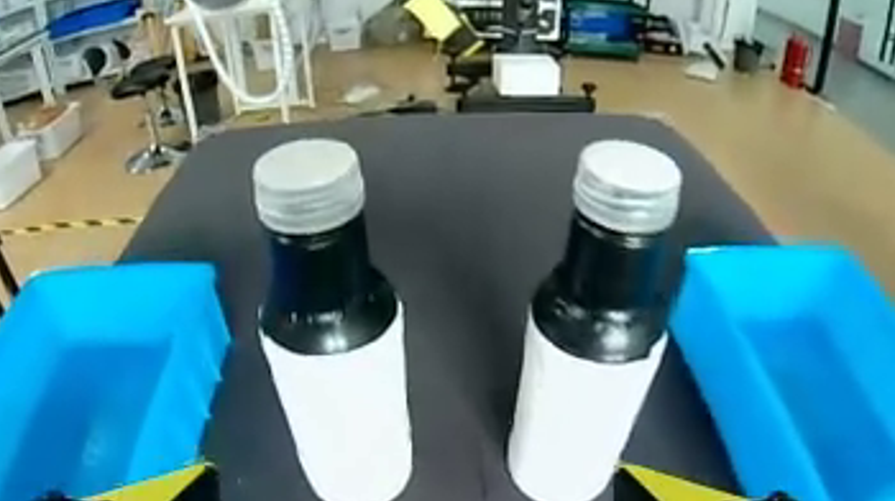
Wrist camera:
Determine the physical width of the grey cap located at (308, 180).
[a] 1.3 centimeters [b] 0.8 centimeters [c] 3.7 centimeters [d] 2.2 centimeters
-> c
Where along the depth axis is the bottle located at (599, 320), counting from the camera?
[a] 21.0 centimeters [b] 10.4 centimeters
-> a
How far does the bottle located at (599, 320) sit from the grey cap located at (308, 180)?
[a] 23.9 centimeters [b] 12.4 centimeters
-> b
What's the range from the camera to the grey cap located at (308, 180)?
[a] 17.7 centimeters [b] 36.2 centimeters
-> a
